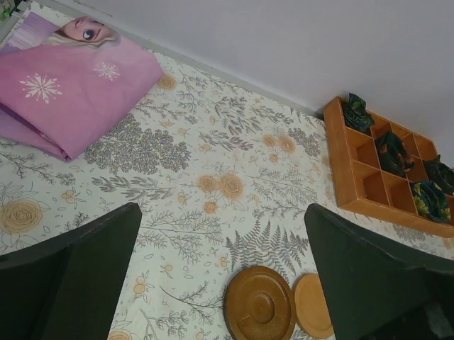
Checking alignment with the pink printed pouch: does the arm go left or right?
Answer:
left
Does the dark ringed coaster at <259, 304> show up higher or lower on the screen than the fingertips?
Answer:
lower
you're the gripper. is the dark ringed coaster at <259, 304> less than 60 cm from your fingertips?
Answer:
yes
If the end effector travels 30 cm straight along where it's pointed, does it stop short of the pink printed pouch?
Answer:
no
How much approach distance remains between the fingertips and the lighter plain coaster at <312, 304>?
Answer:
about 2.9 cm
